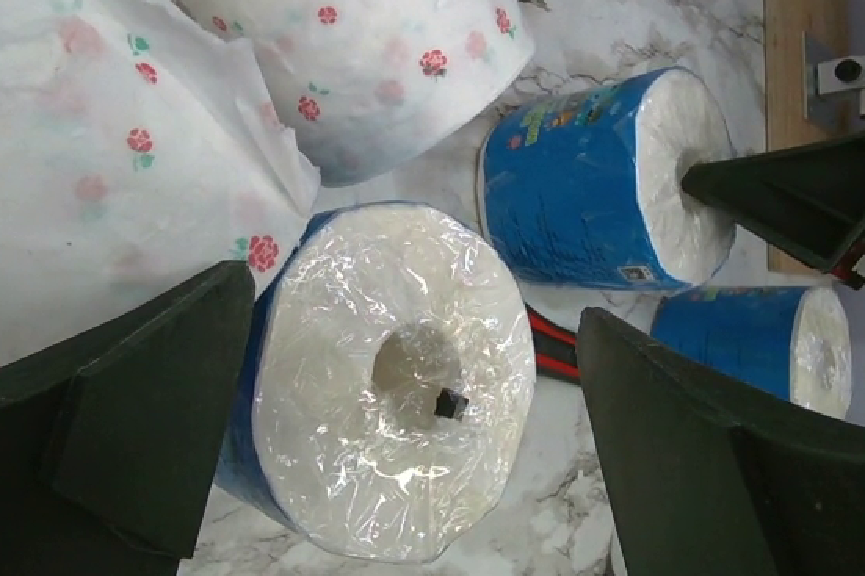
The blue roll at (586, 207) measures 11.0 cm across.
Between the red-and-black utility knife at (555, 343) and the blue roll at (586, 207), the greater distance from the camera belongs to the red-and-black utility knife.
